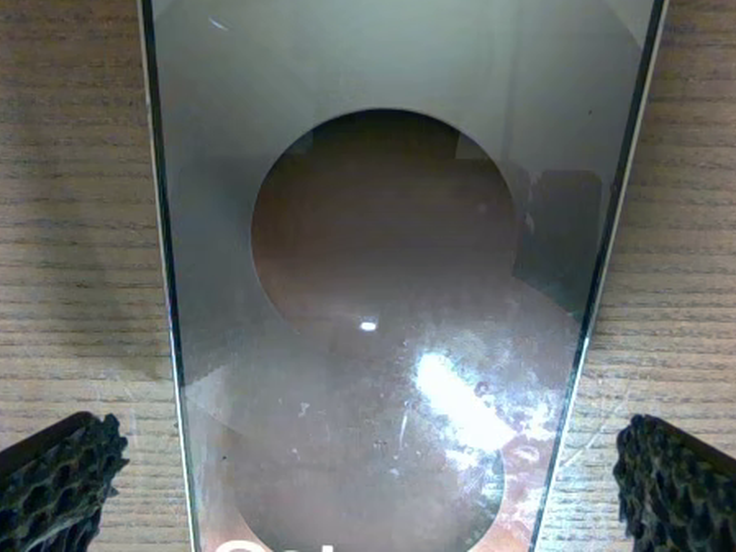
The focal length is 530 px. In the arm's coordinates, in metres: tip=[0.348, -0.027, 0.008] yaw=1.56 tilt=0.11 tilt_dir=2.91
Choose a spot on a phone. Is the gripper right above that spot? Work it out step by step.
Phone: at (395, 100)
Where the gripper would land: (364, 411)
Offset right in the image: about 0.004 m
Offset up in the image: about 0.059 m
Image right, in the arm's axes = (cos(yaw), sin(yaw)) = (cos(1.56), sin(1.56)) = (0.011, 1.000)
Image up, in the arm's axes = (-sin(yaw), cos(yaw)) = (-1.000, 0.011)
Move = offset right * image right + offset up * image up = 0.004 * (0.011, 1.000) + 0.059 * (-1.000, 0.011) = (-0.059, 0.005) m
Goal = tip + move = (0.348, -0.027) + (-0.059, 0.005) = (0.289, -0.022) m
Length of the move = sqrt((-0.059)^2 + 0.005^2) = 0.059 m
Lined up (within 0.02 m)? 0.059 >= 0.02, so no
